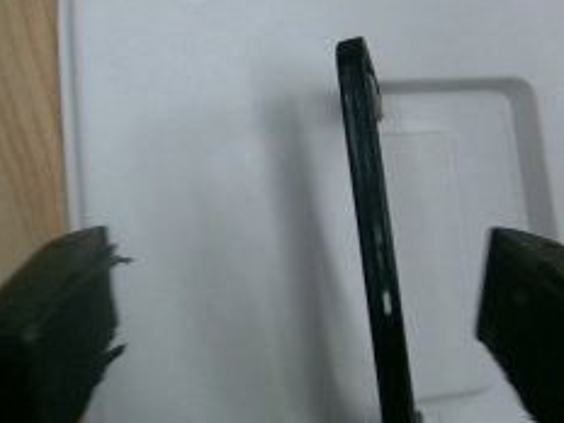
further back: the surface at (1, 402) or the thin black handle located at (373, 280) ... The thin black handle located at (373, 280).
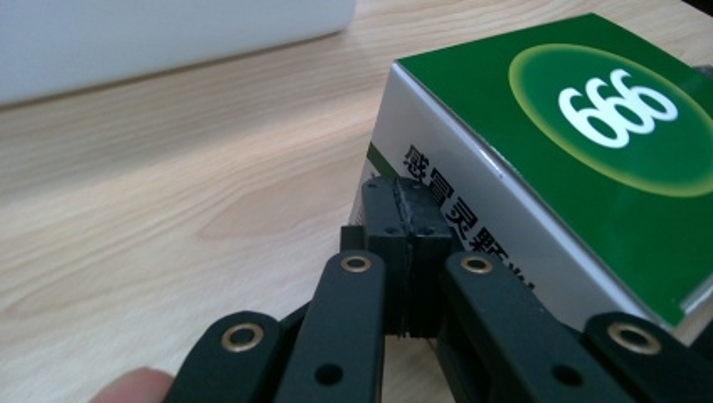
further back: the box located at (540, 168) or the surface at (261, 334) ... The box located at (540, 168).
